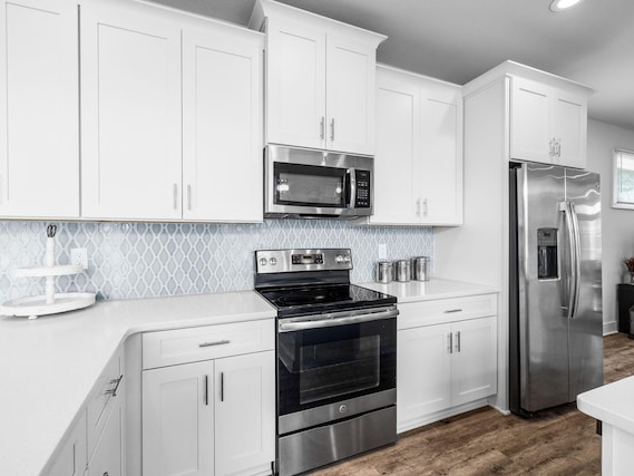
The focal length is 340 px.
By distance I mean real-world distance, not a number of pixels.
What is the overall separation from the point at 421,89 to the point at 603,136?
3.26 meters

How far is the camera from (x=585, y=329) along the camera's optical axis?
8.41 feet

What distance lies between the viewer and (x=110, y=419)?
4.04 ft

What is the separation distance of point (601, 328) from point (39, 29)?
158 inches

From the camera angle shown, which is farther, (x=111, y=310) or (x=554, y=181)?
(x=554, y=181)

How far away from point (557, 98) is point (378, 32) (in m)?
1.53

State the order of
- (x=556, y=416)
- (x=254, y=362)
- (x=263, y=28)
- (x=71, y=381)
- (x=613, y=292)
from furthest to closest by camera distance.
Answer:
(x=613, y=292), (x=556, y=416), (x=263, y=28), (x=254, y=362), (x=71, y=381)

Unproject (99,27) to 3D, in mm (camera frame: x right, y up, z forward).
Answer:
(-1084, 1049, 1680)

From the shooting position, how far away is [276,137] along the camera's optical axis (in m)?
2.01

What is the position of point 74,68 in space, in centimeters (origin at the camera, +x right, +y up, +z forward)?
(-118, 82, 164)

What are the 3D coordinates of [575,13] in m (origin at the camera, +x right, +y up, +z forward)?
(1.66, 1.44, 2.19)

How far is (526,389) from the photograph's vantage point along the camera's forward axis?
2.36 metres

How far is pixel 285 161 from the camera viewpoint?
2.03 metres

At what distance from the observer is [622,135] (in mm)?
4464

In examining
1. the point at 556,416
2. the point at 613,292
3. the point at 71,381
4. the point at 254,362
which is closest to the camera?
the point at 71,381

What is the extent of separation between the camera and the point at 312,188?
6.95 ft

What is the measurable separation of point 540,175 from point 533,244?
1.63 feet

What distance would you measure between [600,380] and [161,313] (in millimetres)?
3230

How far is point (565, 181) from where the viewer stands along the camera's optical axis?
2.50 metres

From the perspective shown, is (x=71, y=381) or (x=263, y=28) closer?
(x=71, y=381)

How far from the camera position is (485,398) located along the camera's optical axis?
2575 mm

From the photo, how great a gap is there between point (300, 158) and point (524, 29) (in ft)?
6.03

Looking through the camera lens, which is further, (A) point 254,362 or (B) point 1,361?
(A) point 254,362
